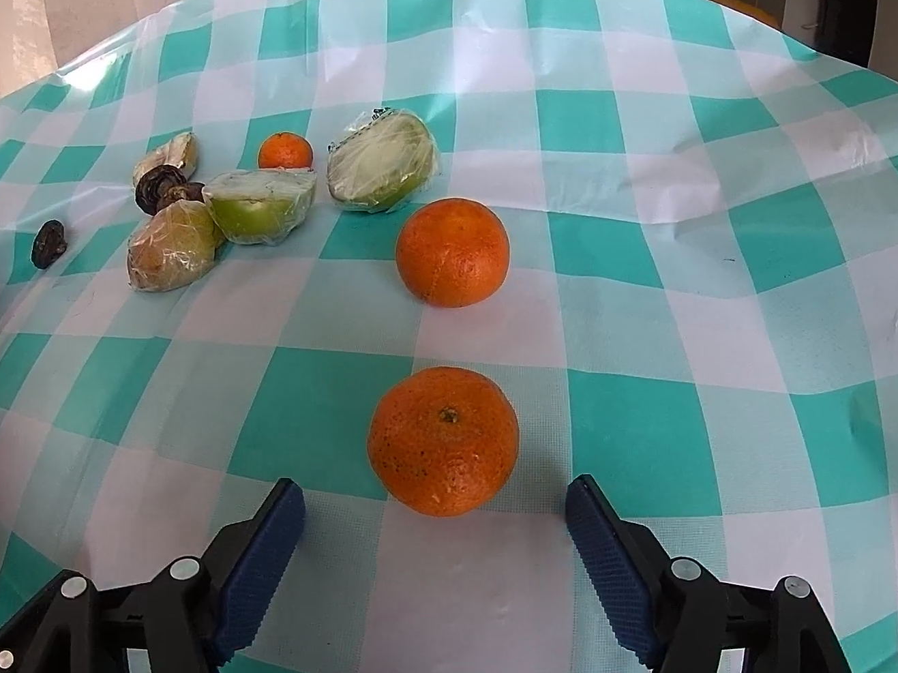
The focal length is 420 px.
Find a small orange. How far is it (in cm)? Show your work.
Pixel: (444, 429)
Opposite edges: (382, 482), (506, 399)
Size in the image = sqrt((506 - 382)^2 + (482 - 399)^2) = 149 px
Physical size ≈ 4.0 cm
Distance = focal length * physical size / size in the image = 420 * 4.0 / 149 = 11.3 cm
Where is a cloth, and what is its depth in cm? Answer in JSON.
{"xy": [731, 324], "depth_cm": 16.7}
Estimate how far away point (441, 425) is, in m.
0.104
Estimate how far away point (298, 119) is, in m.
0.274
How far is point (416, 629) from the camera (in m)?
0.101
